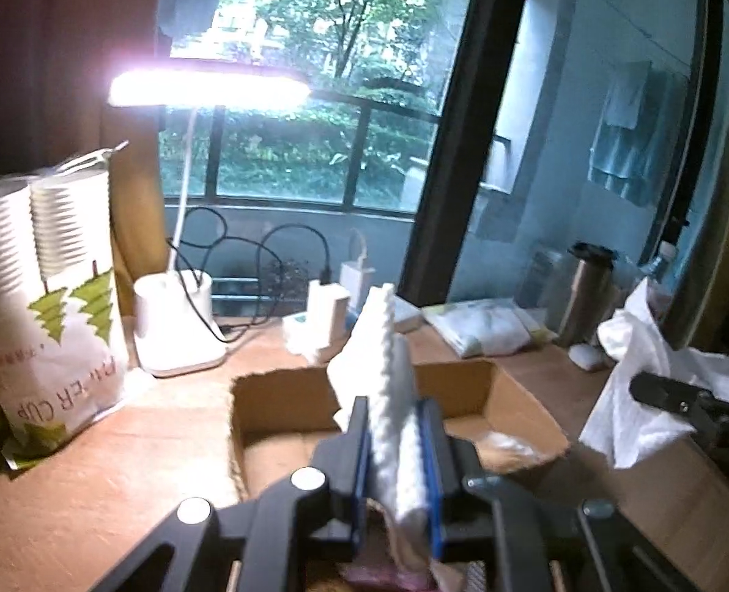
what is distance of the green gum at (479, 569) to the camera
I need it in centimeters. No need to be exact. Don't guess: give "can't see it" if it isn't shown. can't see it
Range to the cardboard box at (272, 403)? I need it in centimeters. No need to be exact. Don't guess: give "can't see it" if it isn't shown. 30 centimetres
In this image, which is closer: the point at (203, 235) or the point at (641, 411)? the point at (641, 411)
